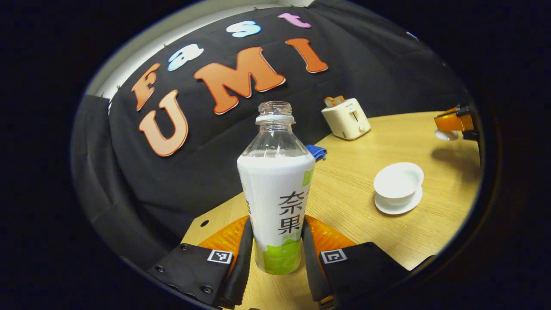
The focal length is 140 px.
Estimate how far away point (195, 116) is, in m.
0.518
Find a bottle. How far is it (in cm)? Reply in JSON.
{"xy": [276, 160], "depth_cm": 8.2}
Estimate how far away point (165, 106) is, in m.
0.462
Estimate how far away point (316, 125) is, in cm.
67.0
